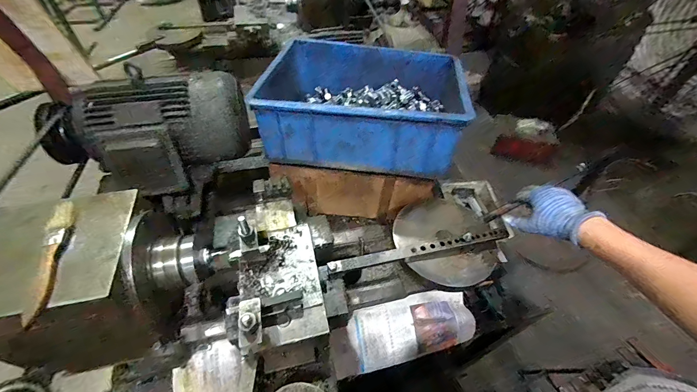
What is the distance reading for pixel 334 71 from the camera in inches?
30.69

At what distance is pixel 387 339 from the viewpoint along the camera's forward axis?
0.556 metres

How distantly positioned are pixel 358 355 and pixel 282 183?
347 mm

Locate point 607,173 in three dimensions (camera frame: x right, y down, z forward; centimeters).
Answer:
(143.3, -12.6, 168.3)

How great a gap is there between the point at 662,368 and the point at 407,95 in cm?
77.5

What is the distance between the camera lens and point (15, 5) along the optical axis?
0.584 m

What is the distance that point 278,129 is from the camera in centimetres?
57.7

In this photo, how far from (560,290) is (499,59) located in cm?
169.7

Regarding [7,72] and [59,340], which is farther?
[7,72]

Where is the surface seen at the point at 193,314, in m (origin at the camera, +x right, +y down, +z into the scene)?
(-0.253, 0.195, 0.498)

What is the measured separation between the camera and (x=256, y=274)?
0.442m

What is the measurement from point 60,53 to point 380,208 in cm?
78.9

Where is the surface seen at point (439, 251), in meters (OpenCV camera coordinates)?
(0.159, 0.096, 0.529)

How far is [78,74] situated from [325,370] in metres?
0.867

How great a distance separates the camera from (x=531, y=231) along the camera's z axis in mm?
502

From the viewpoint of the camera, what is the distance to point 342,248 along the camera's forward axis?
584mm

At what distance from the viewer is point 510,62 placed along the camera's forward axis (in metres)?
2.190

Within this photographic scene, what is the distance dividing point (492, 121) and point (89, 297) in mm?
2271

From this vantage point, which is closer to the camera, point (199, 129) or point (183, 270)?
point (183, 270)

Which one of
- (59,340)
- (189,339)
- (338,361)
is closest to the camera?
(59,340)

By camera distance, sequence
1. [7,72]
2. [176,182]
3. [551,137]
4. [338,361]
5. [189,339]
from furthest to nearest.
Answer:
[551,137], [7,72], [176,182], [338,361], [189,339]

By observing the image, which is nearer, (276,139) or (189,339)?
(189,339)

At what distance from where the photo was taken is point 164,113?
57.9 centimetres
